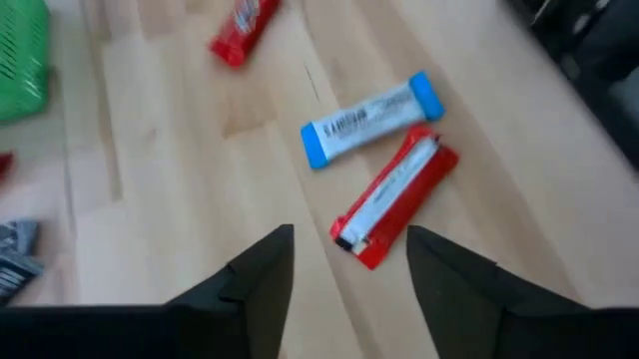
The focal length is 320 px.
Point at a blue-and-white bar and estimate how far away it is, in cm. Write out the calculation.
Pixel: (369, 118)
Edge pixels: (305, 152), (435, 92)
Size in the image = sqrt((435 - 305)^2 + (152 - 92)^2) = 143 px
Real size: about 9.5 cm
Distance from the camera = focal length * real size / size in the image = 320 * 9.5 / 143 = 21.3 cm
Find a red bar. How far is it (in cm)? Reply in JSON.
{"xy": [394, 199], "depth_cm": 19.2}
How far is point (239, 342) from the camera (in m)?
0.055
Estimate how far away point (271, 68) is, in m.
0.253
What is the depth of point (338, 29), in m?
0.252
